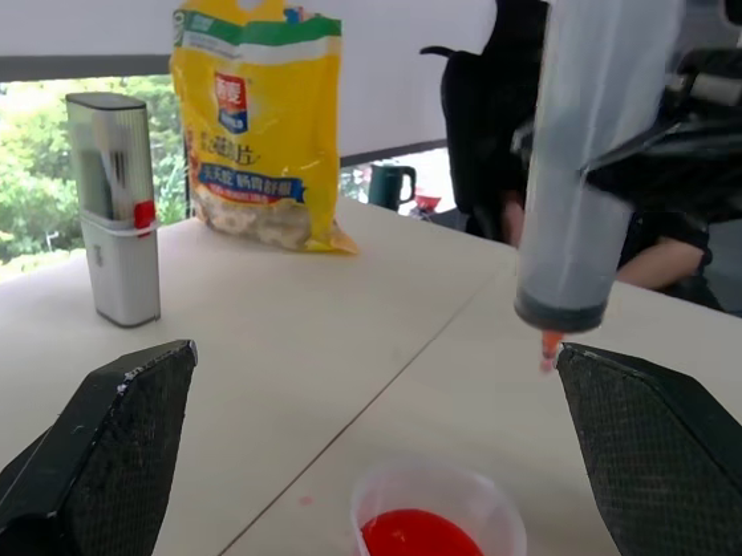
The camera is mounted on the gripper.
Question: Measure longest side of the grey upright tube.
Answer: 7.8 inches.

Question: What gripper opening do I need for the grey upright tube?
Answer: 2.6 inches.

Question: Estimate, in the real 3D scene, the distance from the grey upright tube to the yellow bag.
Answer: 8.5 inches.

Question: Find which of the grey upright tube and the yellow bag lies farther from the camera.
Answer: The yellow bag.

